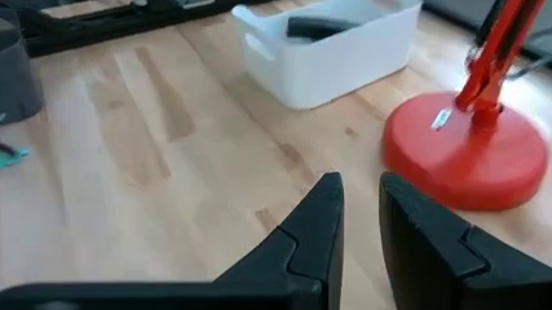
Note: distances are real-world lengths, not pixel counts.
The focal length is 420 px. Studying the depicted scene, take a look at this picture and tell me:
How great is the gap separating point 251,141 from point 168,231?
0.122m

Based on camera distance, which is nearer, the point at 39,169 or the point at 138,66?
the point at 39,169

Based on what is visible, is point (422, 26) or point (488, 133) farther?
point (422, 26)

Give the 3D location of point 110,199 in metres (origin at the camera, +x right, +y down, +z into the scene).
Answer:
(-0.139, 0.037, 0.383)

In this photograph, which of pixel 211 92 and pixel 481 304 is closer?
pixel 481 304

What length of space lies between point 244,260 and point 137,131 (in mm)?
414

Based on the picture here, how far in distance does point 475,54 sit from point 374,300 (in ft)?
0.683

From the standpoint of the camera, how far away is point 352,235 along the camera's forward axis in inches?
12.89

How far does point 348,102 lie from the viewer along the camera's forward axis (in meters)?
0.465

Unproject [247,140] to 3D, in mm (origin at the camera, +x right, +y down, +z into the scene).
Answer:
(-27, -15, 429)

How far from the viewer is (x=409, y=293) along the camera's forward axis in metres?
0.088

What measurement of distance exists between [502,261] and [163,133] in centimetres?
41.5

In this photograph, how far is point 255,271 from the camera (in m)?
0.064

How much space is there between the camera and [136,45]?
0.612m

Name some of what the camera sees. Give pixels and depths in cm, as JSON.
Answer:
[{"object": "stapler", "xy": [321, 23], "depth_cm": 50.7}, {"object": "white bin", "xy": [338, 56], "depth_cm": 42.8}]

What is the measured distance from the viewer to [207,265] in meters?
0.322

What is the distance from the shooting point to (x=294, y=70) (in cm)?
42.0

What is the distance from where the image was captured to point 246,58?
503 mm
